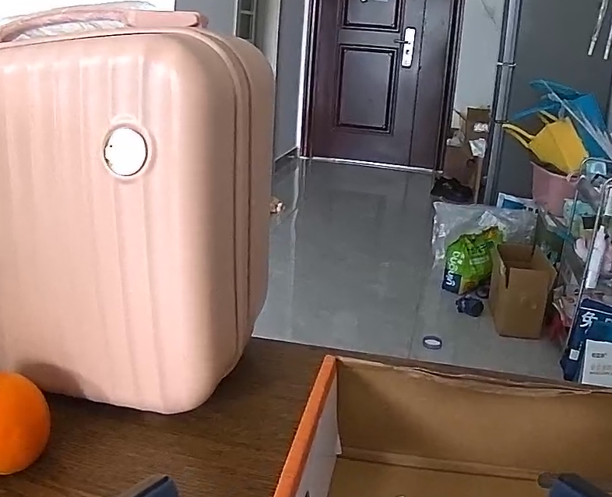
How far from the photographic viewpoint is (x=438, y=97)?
4.335 metres

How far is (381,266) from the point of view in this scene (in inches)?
107.98

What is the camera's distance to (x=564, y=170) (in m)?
2.239

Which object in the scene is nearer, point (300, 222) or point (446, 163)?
point (300, 222)

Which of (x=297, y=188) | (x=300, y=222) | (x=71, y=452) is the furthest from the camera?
(x=297, y=188)

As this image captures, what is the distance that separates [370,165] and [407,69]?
2.732 feet

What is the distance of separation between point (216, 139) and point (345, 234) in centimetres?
288.6

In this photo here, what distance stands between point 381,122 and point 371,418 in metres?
4.377

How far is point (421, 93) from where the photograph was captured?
14.304 ft

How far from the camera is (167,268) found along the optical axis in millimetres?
308

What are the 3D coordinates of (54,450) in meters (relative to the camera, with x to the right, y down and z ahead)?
(-0.160, 0.119, 0.324)

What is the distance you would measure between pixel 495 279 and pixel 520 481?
1.963 m

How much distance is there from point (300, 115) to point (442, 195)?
5.039 ft

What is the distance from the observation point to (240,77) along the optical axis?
31.9cm

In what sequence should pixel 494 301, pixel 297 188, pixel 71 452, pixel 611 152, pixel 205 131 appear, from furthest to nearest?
1. pixel 297 188
2. pixel 494 301
3. pixel 611 152
4. pixel 71 452
5. pixel 205 131

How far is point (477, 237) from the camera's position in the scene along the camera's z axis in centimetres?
238.1

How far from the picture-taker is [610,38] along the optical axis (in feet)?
7.846

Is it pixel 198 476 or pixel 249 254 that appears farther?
pixel 249 254

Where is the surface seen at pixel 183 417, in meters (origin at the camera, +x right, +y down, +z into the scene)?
(-0.082, 0.108, 0.364)

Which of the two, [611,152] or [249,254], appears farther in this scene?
[611,152]

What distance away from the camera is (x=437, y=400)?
12.11 inches

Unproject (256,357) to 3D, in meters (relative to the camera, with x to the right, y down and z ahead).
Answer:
(-0.038, 0.082, 0.435)

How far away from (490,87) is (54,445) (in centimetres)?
437.4
